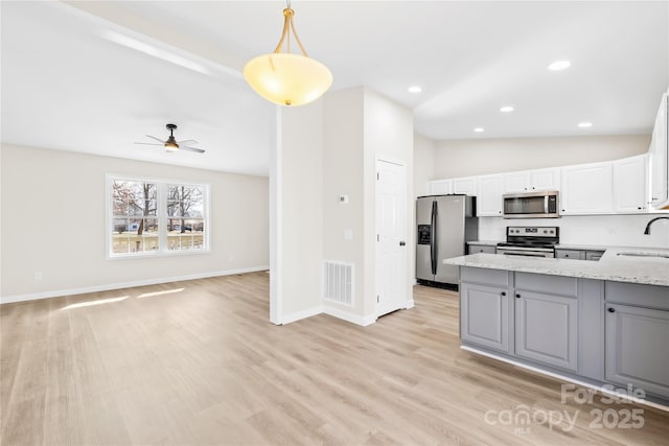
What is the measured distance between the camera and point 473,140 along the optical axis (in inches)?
234

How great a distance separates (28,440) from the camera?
5.67 feet

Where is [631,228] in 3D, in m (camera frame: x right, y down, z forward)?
(4.46, 0.08, 4.36)

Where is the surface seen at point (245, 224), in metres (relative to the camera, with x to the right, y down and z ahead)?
(-2.45, 0.03, 7.95)

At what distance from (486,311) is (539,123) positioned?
3561 millimetres

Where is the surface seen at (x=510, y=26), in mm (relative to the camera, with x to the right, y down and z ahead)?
(1462, -1631, 2412)

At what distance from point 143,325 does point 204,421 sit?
2.42 m

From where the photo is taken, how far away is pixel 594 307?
2.16 meters

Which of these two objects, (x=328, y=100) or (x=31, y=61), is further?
(x=328, y=100)

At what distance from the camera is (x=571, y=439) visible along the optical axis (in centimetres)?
171

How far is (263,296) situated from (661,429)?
473 cm

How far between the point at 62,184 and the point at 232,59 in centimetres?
474

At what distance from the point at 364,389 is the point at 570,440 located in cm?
127

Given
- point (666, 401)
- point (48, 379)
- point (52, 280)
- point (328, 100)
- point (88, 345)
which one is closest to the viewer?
point (666, 401)

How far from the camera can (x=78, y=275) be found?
5508 millimetres

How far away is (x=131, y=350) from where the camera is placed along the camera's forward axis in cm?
297

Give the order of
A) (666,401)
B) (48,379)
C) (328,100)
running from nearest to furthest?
(666,401) → (48,379) → (328,100)

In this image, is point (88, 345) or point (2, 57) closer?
point (2, 57)

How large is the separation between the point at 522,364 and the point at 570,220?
3476 mm

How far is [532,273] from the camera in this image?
241 cm

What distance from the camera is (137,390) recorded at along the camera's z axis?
89.0 inches

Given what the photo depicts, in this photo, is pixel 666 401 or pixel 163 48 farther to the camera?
pixel 163 48

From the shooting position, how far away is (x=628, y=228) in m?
4.38
